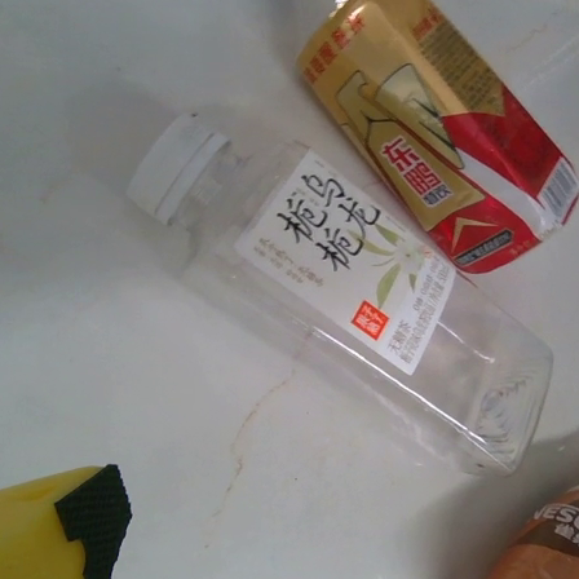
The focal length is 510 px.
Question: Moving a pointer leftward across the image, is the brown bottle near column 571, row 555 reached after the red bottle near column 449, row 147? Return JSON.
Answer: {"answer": "no"}

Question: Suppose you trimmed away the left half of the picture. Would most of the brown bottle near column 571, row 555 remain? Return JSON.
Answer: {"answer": "yes"}

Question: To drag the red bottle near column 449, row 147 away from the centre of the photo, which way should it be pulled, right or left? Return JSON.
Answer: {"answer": "right"}

